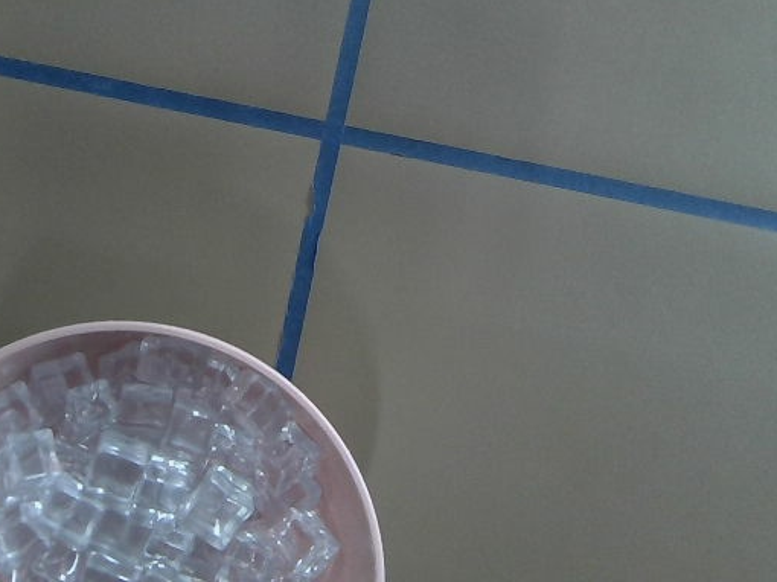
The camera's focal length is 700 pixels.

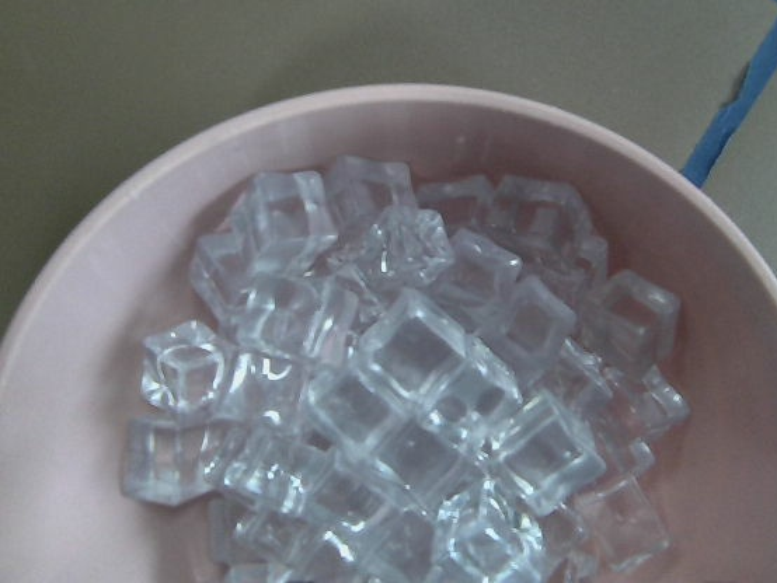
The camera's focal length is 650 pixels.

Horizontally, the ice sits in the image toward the right.
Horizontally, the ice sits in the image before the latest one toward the left.
